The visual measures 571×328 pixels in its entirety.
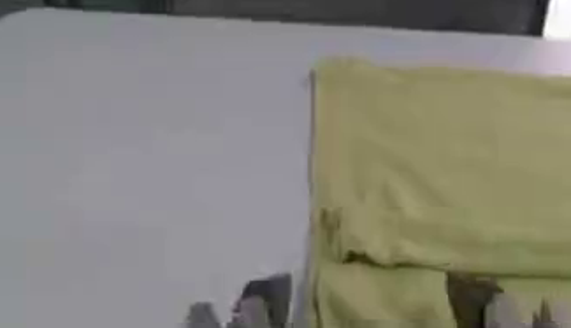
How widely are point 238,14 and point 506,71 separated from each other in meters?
1.02

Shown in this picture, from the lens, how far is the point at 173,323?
0.783ft

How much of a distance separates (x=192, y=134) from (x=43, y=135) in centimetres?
8.9

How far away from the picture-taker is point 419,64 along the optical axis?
18.40 inches

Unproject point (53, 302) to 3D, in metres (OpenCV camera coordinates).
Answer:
(-0.095, 0.057, 0.249)

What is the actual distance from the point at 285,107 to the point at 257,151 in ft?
0.20

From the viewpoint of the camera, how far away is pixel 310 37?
516 millimetres

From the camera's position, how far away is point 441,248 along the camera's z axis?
0.27 m

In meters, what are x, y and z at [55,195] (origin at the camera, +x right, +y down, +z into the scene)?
(-0.119, 0.016, 0.314)

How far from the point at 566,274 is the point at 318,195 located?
0.13 metres

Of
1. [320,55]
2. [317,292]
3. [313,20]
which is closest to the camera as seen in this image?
[317,292]

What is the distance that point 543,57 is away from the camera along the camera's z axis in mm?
482

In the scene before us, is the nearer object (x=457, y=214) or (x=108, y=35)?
(x=457, y=214)

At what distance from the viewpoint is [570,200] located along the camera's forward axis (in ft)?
1.00

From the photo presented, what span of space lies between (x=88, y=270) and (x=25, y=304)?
0.03 meters

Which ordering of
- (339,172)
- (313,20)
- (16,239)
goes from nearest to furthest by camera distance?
(16,239) < (339,172) < (313,20)

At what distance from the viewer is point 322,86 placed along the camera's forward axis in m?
0.42

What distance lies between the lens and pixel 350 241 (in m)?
0.27

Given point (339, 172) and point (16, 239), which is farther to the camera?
point (339, 172)

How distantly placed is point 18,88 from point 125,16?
0.17 m

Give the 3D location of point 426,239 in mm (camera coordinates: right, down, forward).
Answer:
(69, 37, 278)

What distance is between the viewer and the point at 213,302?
0.816 ft
